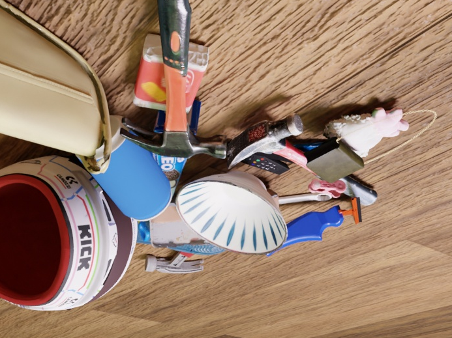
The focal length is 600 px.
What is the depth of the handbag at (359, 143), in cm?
80.6
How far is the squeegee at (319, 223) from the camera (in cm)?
106.2
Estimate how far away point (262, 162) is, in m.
0.938
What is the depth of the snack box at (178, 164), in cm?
88.4
